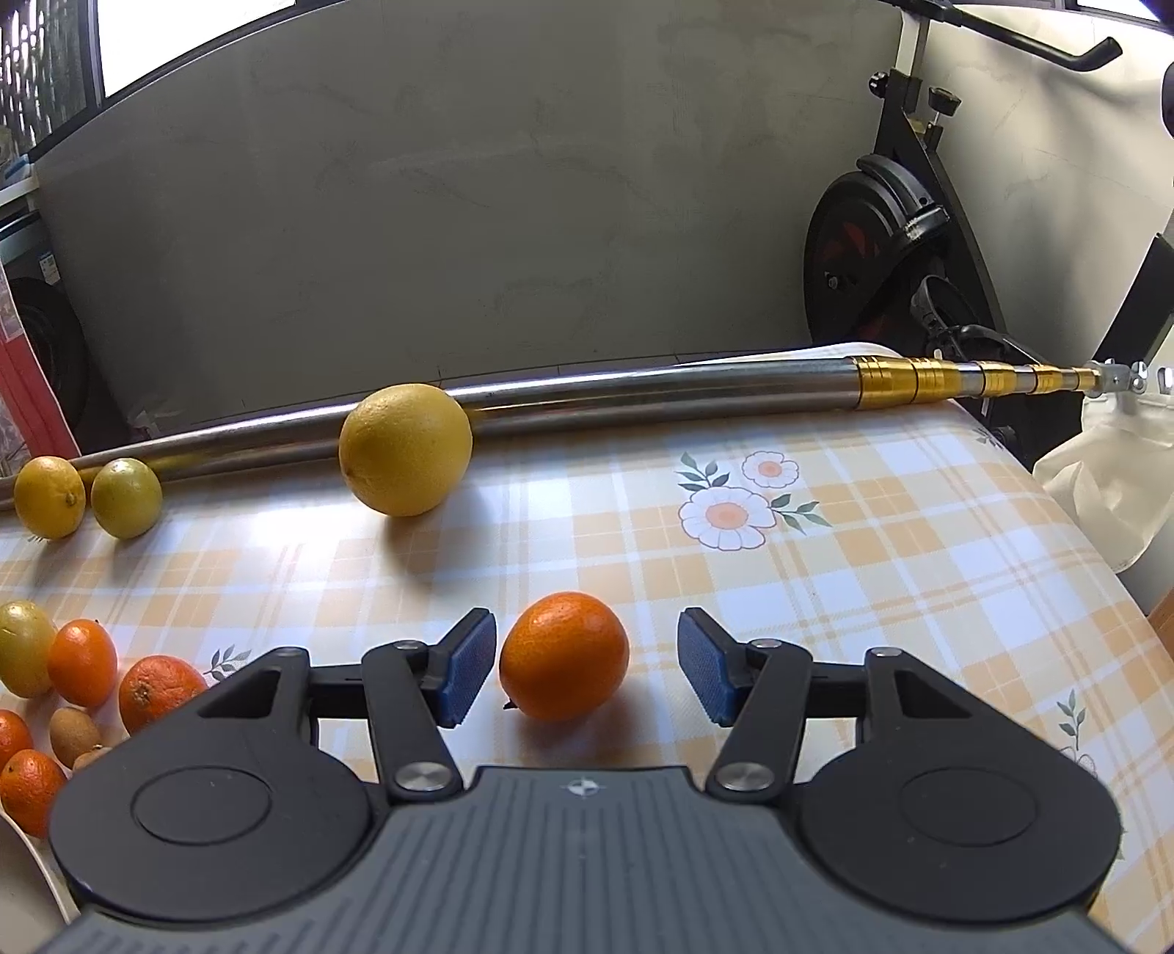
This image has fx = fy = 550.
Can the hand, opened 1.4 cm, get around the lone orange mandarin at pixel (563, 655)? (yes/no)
No.
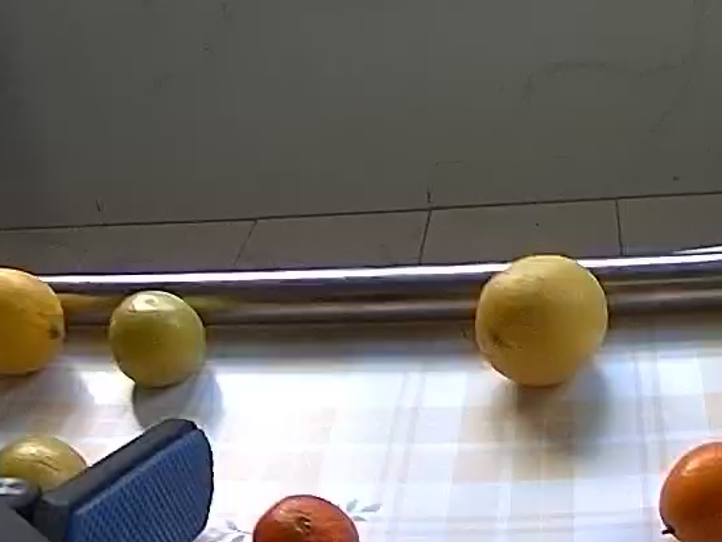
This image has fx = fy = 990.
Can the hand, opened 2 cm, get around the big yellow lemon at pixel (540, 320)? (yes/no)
No.
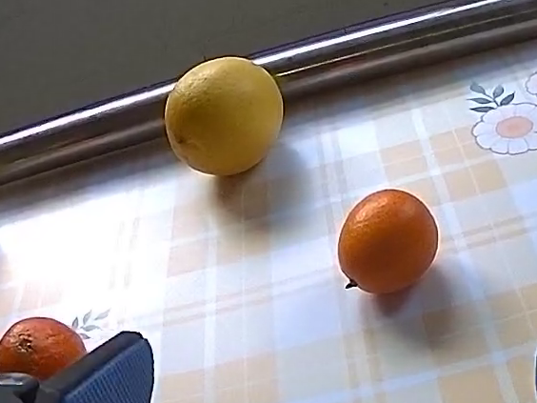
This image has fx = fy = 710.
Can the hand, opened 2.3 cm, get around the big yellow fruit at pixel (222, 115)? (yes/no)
No.
